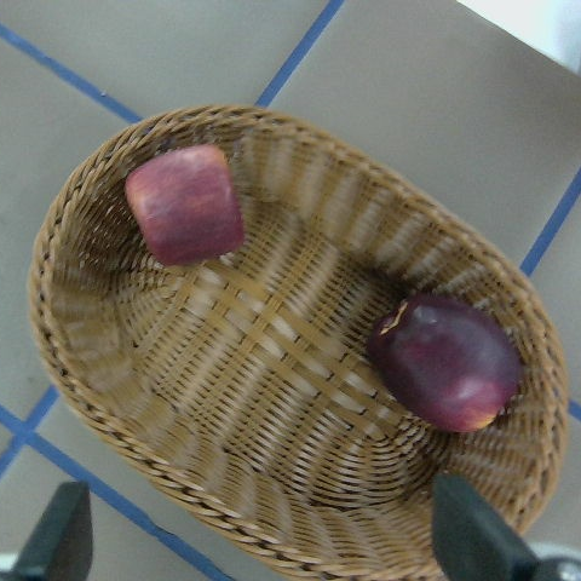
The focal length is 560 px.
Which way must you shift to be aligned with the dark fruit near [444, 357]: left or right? Right.
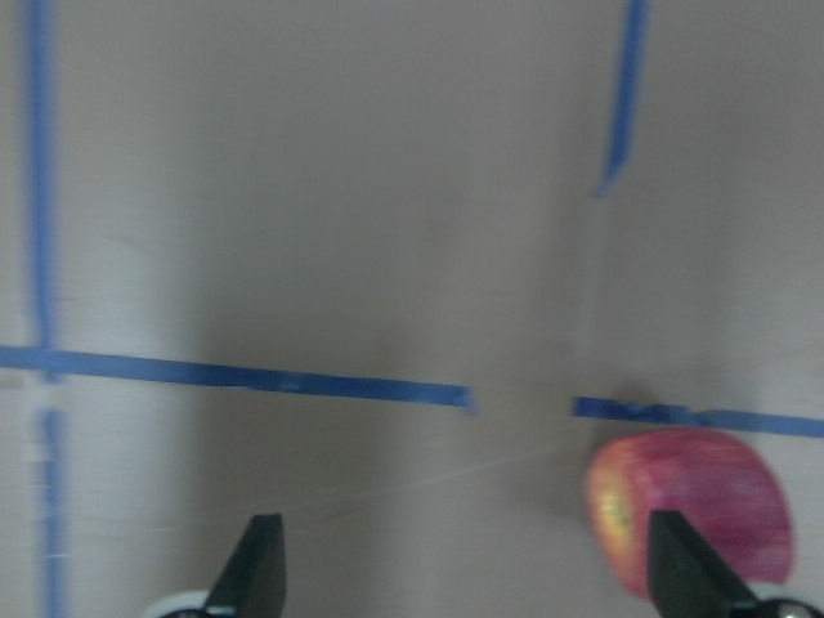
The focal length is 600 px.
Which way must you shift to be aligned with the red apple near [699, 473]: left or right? Right.
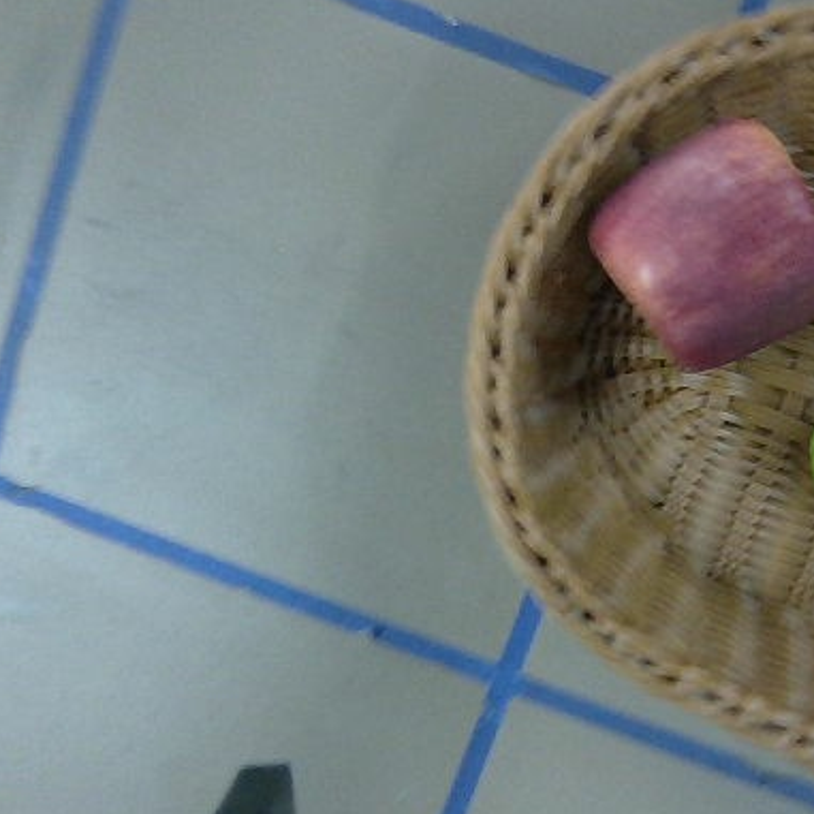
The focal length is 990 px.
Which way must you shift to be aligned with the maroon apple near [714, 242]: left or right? Right.
